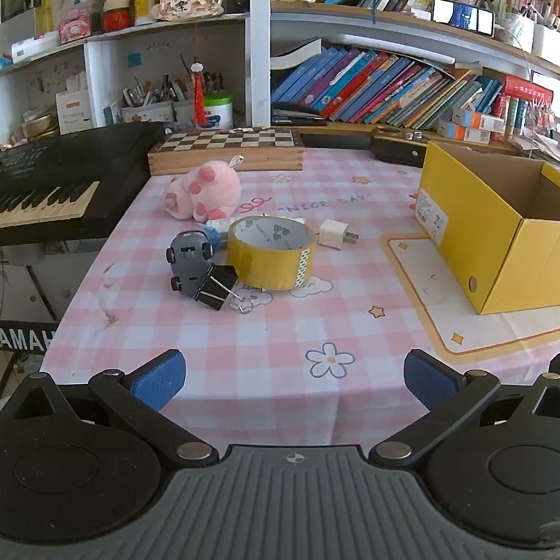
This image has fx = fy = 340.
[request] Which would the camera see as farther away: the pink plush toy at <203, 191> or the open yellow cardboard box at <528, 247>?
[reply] The pink plush toy
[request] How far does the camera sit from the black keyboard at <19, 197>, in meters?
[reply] Approximately 0.496 meters
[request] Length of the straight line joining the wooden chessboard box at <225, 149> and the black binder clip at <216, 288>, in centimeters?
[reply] Approximately 35.2 centimeters
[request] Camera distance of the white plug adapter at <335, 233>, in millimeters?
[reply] Approximately 393 millimeters
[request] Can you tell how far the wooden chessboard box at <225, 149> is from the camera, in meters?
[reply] Approximately 0.567 meters
